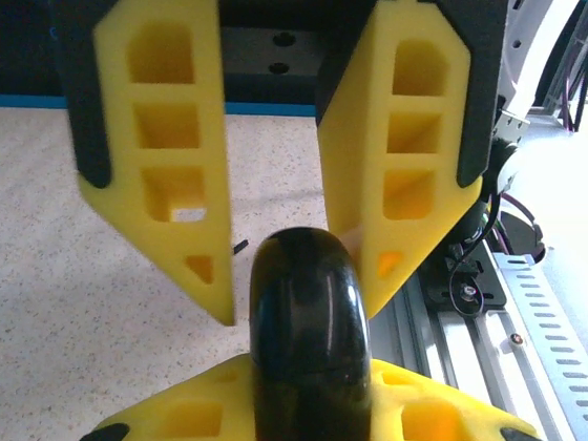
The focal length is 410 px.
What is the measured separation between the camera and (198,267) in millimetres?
78

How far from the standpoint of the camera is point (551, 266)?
1.266 ft

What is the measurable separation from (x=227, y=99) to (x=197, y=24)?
0.628 metres

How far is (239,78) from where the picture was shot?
0.646 metres

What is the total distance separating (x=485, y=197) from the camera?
1.055 ft

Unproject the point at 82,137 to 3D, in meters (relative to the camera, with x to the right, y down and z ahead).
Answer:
(-0.035, -0.014, 0.069)

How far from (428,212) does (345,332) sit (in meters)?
0.033

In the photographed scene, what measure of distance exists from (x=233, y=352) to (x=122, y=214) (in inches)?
10.31

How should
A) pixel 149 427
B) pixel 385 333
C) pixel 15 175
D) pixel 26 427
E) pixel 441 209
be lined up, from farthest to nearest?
pixel 15 175 → pixel 385 333 → pixel 26 427 → pixel 441 209 → pixel 149 427

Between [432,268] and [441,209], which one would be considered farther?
[432,268]

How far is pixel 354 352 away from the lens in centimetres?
6.1

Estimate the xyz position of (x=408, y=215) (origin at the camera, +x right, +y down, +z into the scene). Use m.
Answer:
(0.025, -0.001, 0.088)

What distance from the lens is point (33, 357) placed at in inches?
12.17

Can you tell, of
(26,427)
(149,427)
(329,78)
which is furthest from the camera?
(26,427)

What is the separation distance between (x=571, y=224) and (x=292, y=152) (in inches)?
13.21

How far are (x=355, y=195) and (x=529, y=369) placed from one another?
29.5cm

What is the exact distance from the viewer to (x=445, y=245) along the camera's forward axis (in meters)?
0.382

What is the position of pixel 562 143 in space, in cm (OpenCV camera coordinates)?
(38.4, -11.0, 57.0)

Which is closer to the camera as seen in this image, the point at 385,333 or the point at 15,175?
the point at 385,333

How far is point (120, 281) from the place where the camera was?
36.8 cm

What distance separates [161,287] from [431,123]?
32.6 centimetres

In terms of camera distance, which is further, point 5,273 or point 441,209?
point 5,273

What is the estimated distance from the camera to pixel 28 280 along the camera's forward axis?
36.8cm
